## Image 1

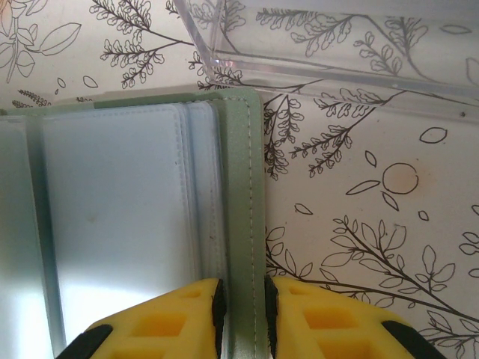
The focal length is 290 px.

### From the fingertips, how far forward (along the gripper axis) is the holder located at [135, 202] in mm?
13 mm.

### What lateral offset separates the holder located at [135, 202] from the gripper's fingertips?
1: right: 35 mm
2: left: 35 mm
2

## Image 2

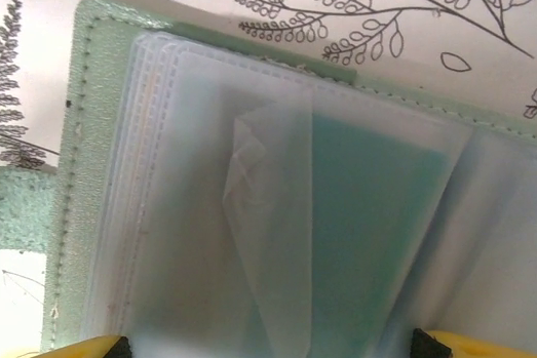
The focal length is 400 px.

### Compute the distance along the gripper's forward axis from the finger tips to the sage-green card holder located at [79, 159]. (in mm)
21 mm.

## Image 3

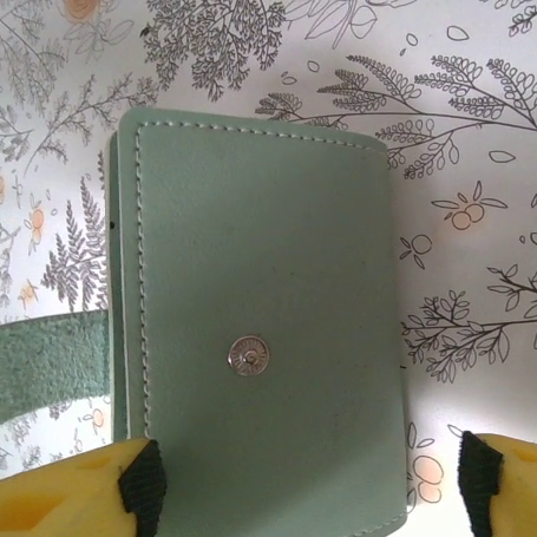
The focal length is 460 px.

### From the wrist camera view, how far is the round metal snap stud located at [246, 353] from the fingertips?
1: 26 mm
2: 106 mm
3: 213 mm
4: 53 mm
1

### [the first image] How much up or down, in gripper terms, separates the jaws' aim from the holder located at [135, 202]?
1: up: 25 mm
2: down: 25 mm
1

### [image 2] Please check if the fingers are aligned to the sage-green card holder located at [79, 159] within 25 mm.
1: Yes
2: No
2

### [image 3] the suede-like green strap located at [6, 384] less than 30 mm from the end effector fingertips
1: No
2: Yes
1

